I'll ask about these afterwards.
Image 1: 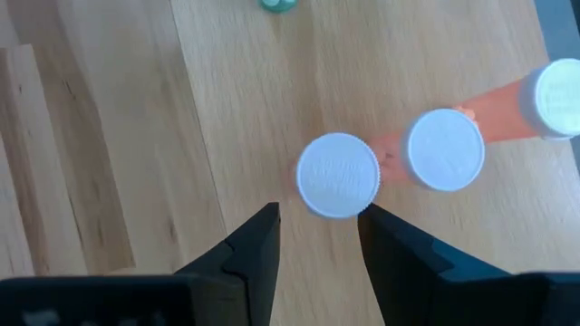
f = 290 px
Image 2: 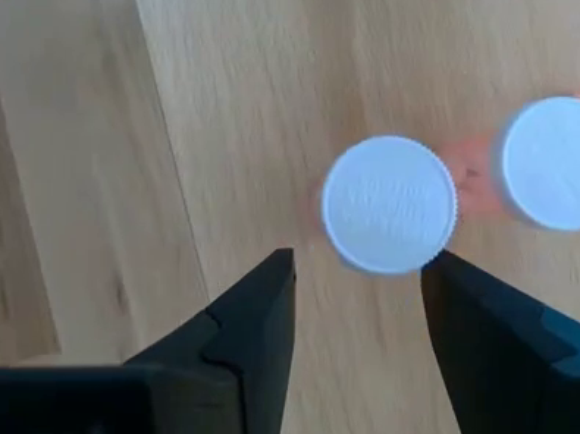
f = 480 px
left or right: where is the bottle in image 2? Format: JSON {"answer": "right"}
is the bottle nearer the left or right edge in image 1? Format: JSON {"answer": "right"}
